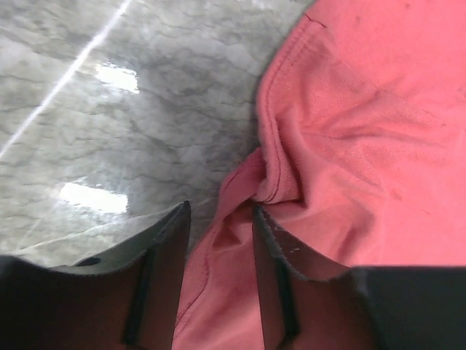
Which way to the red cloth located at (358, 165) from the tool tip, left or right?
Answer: Right.
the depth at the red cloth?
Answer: 16.7 cm.
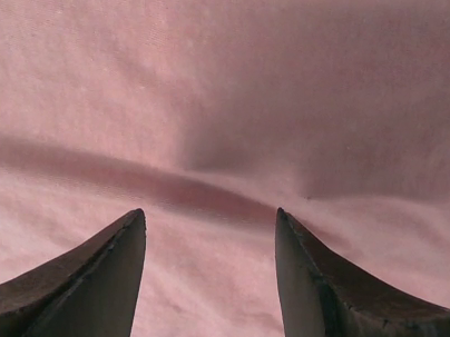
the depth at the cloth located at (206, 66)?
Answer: 13.8 cm.
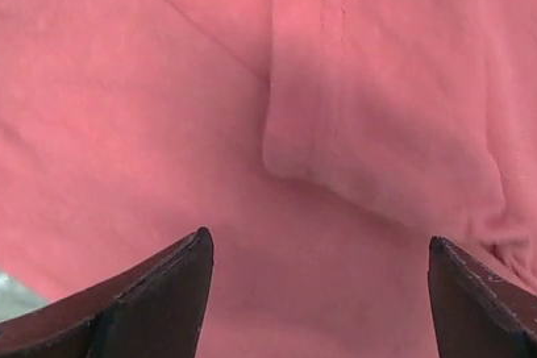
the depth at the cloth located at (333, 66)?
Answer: 17.6 cm.
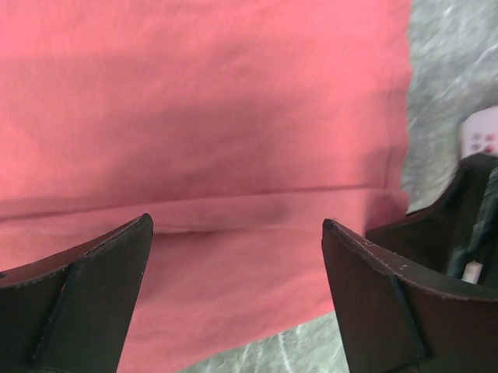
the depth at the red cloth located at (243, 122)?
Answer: 20.1 cm.
